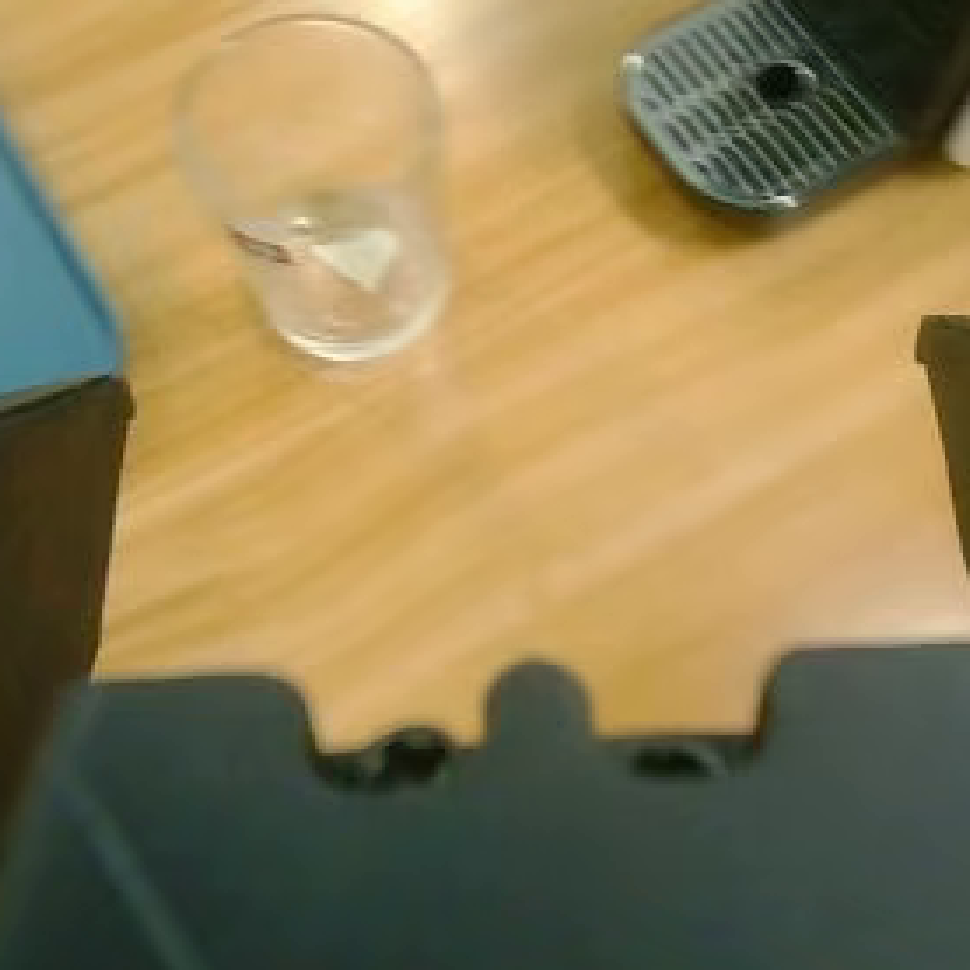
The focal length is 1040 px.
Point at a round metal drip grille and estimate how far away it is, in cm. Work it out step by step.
Position in the image: (737, 96)
Edges: (674, 25), (821, 190)
Size in pixels = √((821 − 674)² + (190 − 25)²) = 221 px
Physical size ≈ 8.0 cm
Depth = focal length × physical size ÷ size in pixels = 1040 × 8.0 ÷ 221 = 37.6 cm
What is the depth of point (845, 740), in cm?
5.3
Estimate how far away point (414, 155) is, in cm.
29.3
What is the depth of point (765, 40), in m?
0.362
